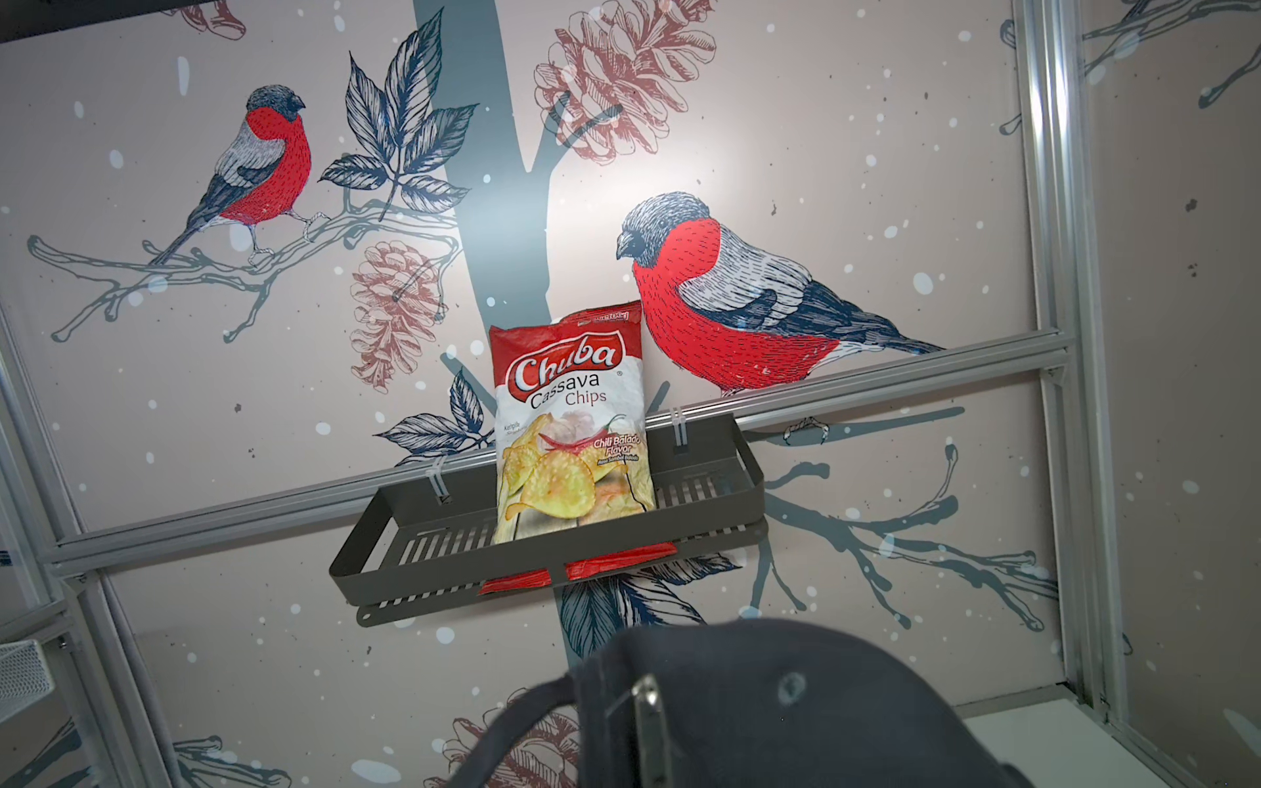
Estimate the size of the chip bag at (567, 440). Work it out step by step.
Real span ~ 22.5 cm
Endpoints: (559, 320), (573, 526)
Apparent span = sqrt((573 - 559)**2 + (526 - 320)**2) = 206 px
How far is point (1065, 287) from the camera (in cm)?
49.9
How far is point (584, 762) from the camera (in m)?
0.071
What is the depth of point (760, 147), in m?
0.517
